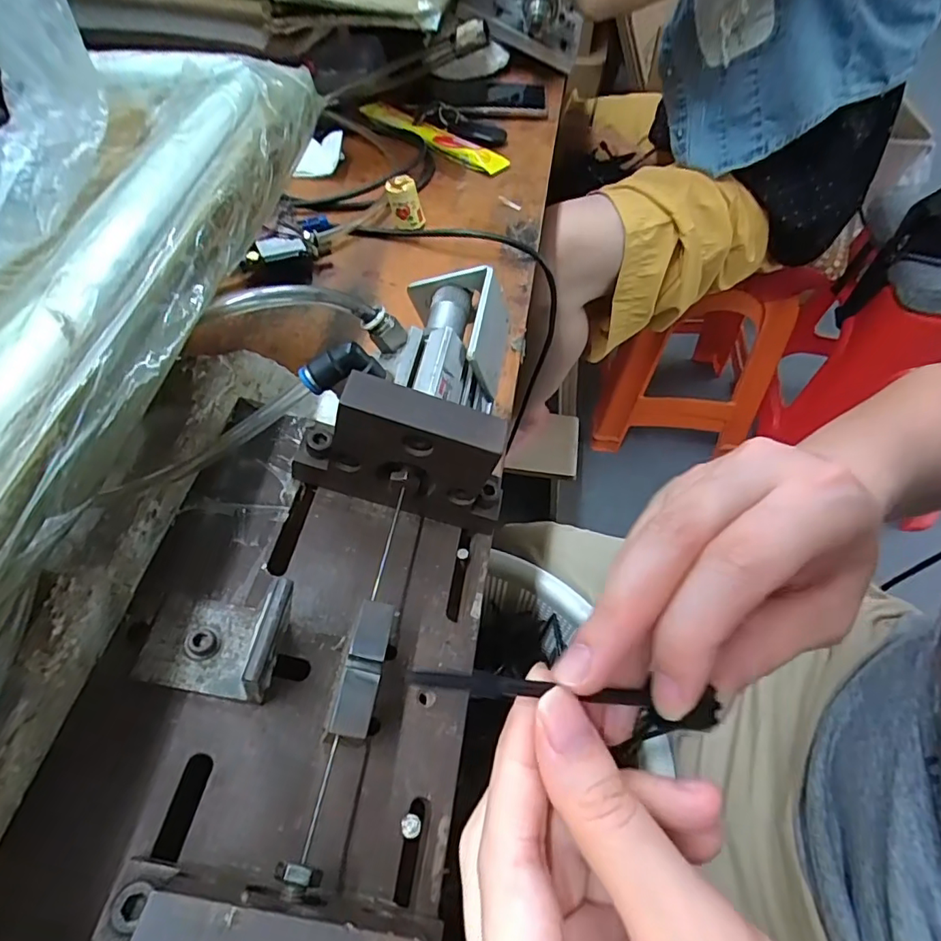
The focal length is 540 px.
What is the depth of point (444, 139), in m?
0.58
